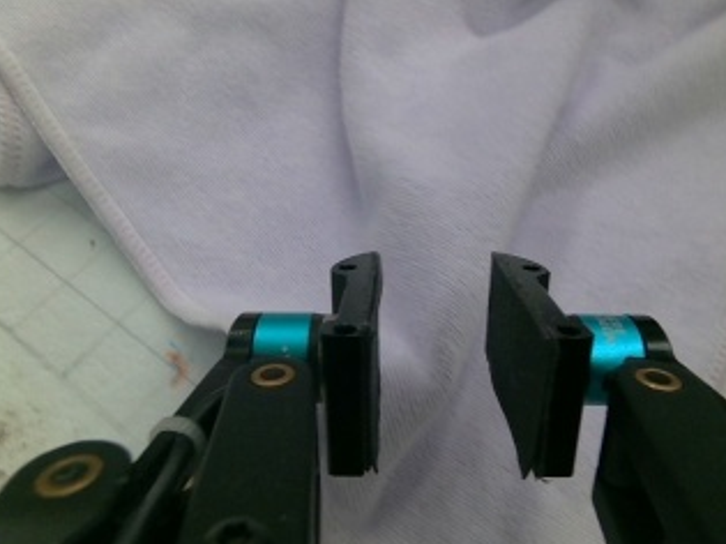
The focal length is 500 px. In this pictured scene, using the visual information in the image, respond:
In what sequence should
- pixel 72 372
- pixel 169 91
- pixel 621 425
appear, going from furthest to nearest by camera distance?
pixel 169 91 → pixel 72 372 → pixel 621 425

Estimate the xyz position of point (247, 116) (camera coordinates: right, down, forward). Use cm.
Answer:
(-4.0, -5.4, 17.7)

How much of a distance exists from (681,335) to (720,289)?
2.6cm

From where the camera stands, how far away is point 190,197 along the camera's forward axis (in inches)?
6.50

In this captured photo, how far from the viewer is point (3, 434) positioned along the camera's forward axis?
0.450 ft

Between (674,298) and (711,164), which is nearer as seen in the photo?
(674,298)

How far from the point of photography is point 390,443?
12.1cm

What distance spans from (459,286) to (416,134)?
0.201ft

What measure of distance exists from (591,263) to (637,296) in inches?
0.70

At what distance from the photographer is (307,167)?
0.570 ft

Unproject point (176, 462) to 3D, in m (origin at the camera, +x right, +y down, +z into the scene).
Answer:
(-0.023, 0.024, 0.063)

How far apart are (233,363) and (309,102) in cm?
12.5

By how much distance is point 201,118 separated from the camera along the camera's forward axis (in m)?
0.172

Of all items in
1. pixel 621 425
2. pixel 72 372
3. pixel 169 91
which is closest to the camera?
pixel 621 425

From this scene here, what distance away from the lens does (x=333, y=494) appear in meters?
0.130

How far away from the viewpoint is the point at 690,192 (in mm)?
181

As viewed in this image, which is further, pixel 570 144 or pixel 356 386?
pixel 570 144

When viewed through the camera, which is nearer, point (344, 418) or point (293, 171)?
point (344, 418)

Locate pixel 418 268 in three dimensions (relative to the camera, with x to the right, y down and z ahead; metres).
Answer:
(0.015, -0.001, 0.137)

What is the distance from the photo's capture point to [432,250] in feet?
0.453

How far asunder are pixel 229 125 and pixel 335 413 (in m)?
0.127

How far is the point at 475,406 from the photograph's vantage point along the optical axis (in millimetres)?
139

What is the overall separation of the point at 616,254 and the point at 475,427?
8.0 centimetres
